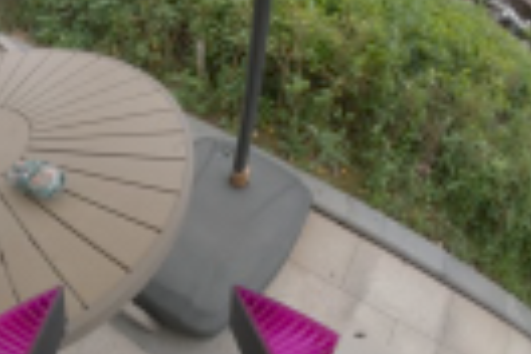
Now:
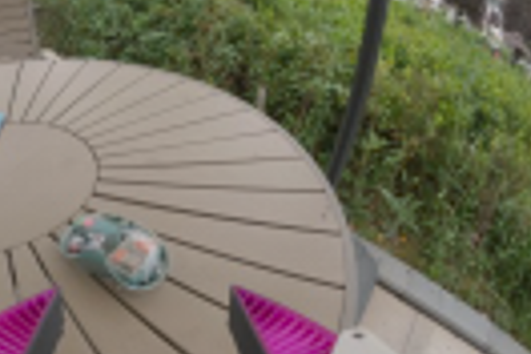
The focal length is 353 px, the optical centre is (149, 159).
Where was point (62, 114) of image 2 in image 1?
[10, 96]
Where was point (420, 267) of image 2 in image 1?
[360, 195]
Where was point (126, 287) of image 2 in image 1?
[43, 197]
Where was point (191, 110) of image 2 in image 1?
[99, 82]
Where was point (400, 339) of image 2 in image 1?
[343, 262]
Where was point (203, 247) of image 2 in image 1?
[90, 172]
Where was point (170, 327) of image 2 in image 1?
[67, 217]
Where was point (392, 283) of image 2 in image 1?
[331, 211]
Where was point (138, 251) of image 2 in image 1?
[48, 176]
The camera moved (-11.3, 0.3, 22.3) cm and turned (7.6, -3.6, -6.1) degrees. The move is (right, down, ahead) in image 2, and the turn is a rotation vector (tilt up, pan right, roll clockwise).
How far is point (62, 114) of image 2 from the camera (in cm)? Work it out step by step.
Match in image 1: (10, 96)
Lens distortion: too large to triangulate
Estimated depth ≈ 51.8 cm
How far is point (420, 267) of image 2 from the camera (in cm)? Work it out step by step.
Match in image 1: (360, 195)
Lens distortion: too large to triangulate
Estimated depth ≈ 114.6 cm
